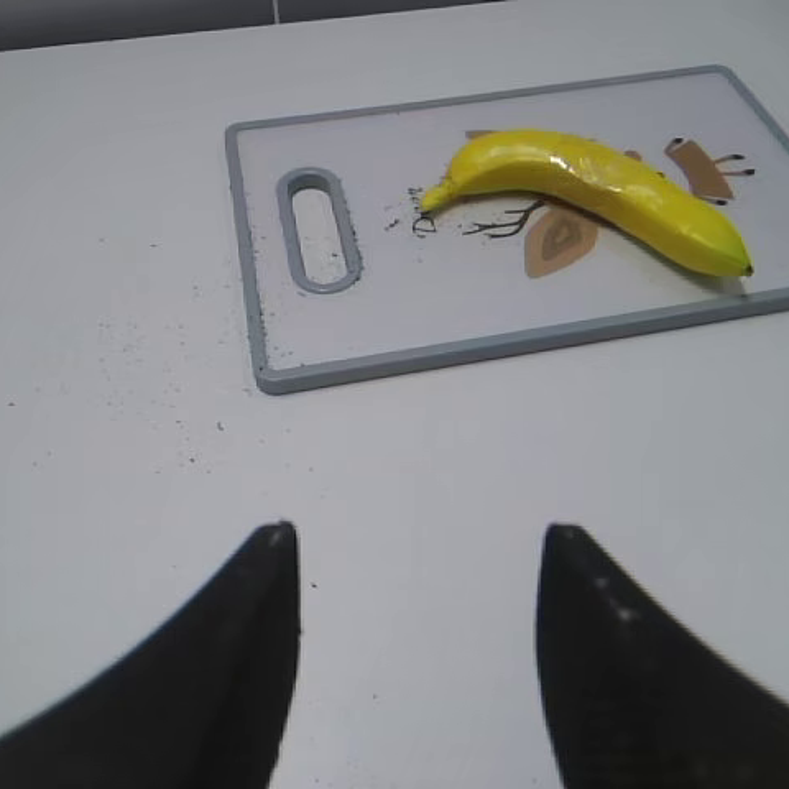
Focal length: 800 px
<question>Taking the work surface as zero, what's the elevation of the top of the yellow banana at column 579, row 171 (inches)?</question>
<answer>1.6 inches</answer>
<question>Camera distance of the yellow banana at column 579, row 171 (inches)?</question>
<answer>18.2 inches</answer>
